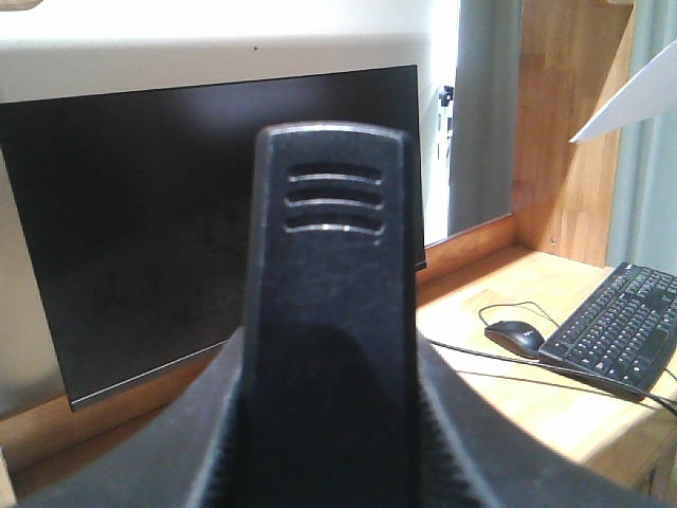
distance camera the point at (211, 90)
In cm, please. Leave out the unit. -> 61.4
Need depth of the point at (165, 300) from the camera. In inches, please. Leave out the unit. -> 23.5
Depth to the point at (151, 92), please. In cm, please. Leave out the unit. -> 57.3
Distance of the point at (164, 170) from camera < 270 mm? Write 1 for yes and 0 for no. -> 0
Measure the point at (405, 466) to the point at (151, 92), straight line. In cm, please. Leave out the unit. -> 57.3
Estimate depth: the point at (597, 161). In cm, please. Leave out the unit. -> 105.1
